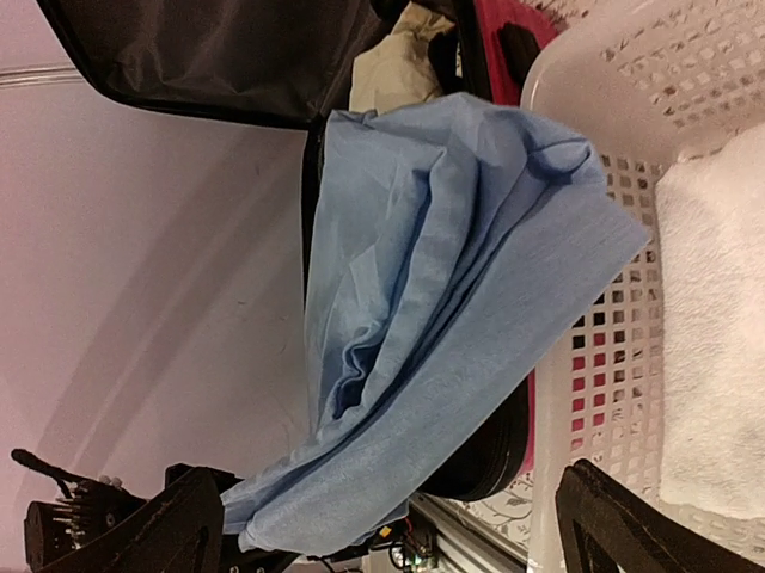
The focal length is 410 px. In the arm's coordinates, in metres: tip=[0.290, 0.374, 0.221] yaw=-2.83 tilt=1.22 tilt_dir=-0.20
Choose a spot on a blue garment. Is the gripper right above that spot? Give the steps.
Blue garment: pixel (471, 233)
Spot straight below the gripper: (699, 387)
Gap right in the picture ≈ -0.016 m
Gap up in the picture ≈ 0.069 m
Picture right, in the arm's axes = (cos(yaw), sin(yaw)) = (cos(-2.83), sin(-2.83)) = (-0.952, -0.307)
Picture up, in the arm's axes = (-sin(yaw), cos(yaw)) = (0.307, -0.952)
Move = gap right * picture right + gap up * picture up = -0.016 * (-0.952, -0.307) + 0.069 * (0.307, -0.952) = (0.036, -0.061) m
New position = tip + move = (0.290, 0.374) + (0.036, -0.061) = (0.326, 0.313) m
Distance to move = sqrt(0.036^2 + (-0.061)^2) = 0.071 m
Lined up (within 0.02 m)? 0.071 >= 0.02, so no
